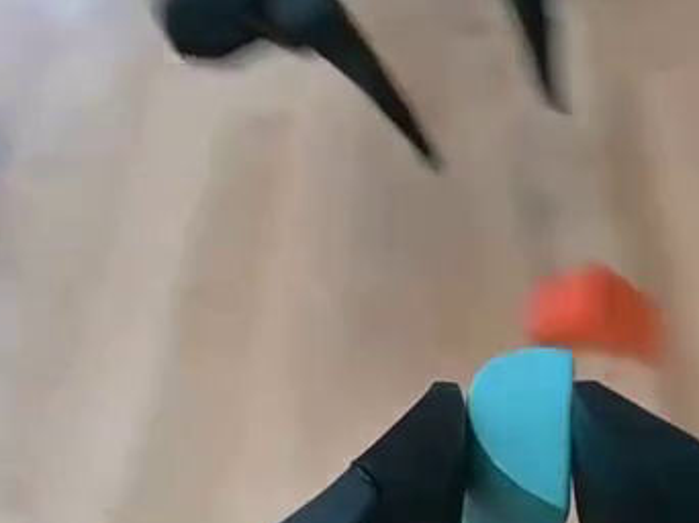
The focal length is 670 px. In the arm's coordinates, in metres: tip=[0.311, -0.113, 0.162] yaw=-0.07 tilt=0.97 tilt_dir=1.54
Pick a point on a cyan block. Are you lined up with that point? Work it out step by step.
Cyan block: pixel (514, 466)
Spot straight below the gripper: (508, 423)
Offset right in the image ~ 0.000 m
Offset up in the image ~ -0.011 m
Image right, in the arm's axes = (cos(yaw), sin(yaw)) = (cos(-0.07), sin(-0.07)) = (0.998, -0.070)
Image up, in the arm's axes = (-sin(yaw), cos(yaw)) = (0.070, 0.998)
Move = offset right * image right + offset up * image up = 0.000 * (0.998, -0.070) + (-0.011) * (0.070, 0.998) = (-0.001, -0.011) m
Goal = tip + move = (0.311, -0.113) + (-0.001, -0.011) = (0.310, -0.124) m
Distance to move = sqrt((-0.001)**2 + (-0.011)**2) = 0.011 m
Lined up (within 0.02 m)? 0.011 < 0.02, so yes
